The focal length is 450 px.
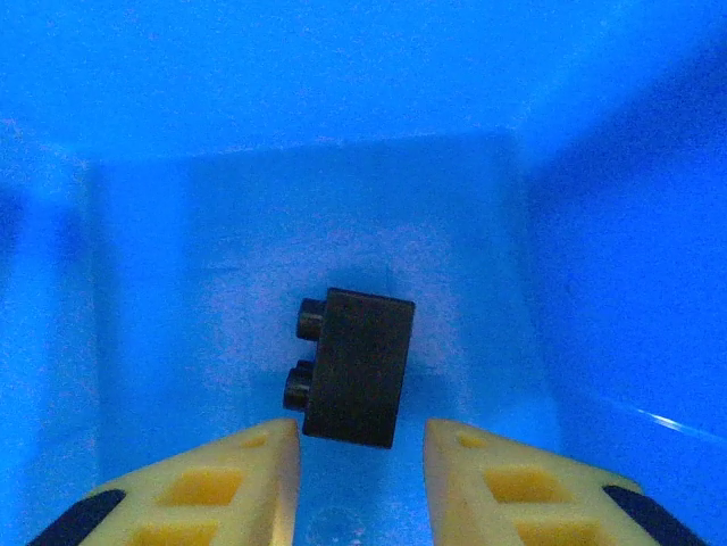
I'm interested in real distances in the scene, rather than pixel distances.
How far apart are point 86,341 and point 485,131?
12.7 cm

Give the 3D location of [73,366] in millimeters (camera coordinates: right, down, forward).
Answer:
(-74, 24, 116)

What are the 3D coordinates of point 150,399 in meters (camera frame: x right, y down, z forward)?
(-0.058, 0.035, 0.124)

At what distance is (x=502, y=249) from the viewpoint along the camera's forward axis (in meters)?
0.13

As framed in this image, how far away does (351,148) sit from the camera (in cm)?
12.9

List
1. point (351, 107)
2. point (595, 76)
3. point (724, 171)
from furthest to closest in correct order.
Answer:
1. point (351, 107)
2. point (595, 76)
3. point (724, 171)

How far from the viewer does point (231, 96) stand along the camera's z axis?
104 mm

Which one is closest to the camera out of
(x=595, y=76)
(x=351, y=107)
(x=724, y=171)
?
(x=724, y=171)

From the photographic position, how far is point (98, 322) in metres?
0.12

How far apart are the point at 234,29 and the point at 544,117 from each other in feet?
0.26

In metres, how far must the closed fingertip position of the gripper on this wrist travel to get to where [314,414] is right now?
0.01

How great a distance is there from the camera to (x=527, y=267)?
128mm

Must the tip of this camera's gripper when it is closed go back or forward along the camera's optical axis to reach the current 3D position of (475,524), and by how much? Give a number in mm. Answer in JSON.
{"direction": "back", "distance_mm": 36}

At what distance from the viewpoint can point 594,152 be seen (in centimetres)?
9.7

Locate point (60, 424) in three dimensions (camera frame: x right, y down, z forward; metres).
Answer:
(-0.074, 0.037, 0.110)

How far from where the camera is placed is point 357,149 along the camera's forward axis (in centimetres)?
12.9

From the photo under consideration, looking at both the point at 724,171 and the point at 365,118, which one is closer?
the point at 724,171

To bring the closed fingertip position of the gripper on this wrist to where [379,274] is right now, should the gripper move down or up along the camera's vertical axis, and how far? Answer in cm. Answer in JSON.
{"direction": "up", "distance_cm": 3.5}

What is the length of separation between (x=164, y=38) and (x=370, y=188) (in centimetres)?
6.4

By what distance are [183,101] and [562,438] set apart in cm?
13.2

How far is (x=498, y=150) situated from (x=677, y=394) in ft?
0.25

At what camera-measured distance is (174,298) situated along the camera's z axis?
12.6cm

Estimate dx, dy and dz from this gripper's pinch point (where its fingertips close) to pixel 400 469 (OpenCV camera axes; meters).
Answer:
(0.011, 0.019, 0.031)

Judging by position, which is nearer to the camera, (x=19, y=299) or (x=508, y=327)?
(x=19, y=299)

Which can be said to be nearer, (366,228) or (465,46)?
(465,46)

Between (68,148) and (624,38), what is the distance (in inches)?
5.21

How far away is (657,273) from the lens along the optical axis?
0.08 metres
